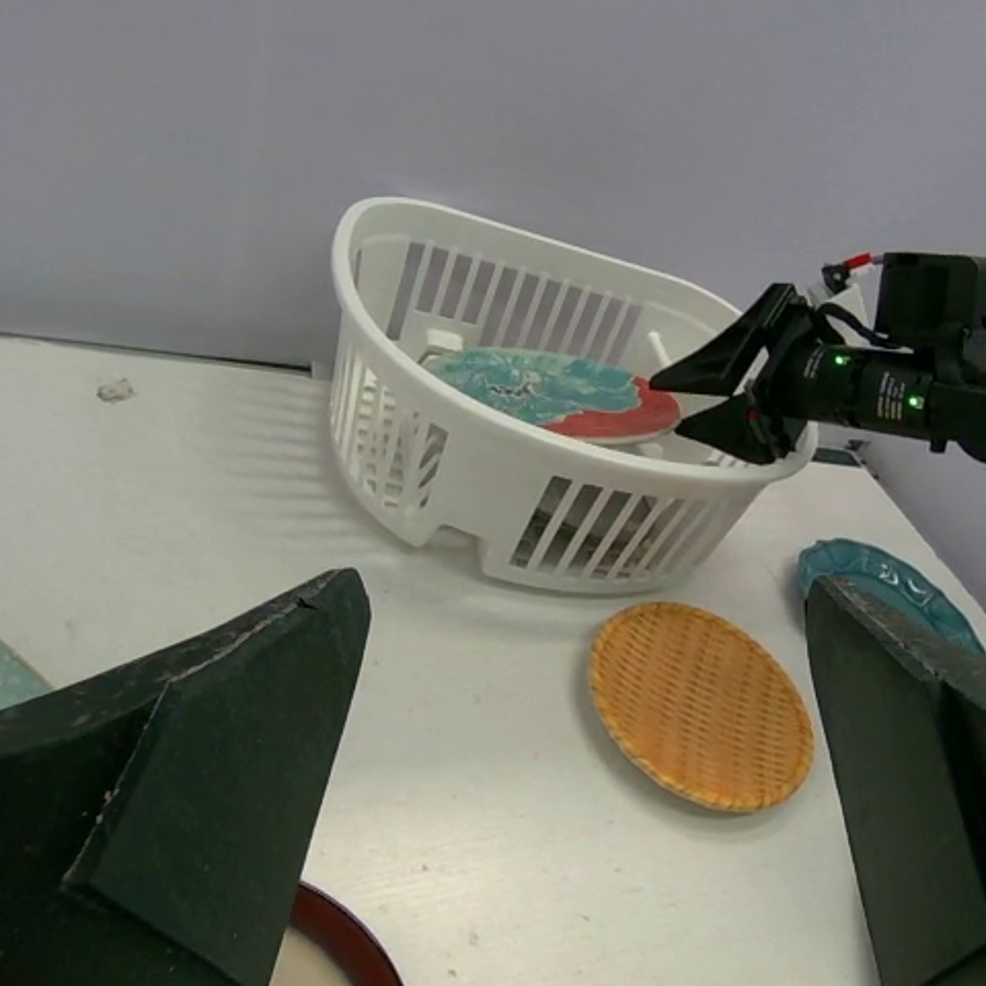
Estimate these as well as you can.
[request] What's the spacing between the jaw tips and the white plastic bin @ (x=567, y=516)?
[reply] 0.420 metres
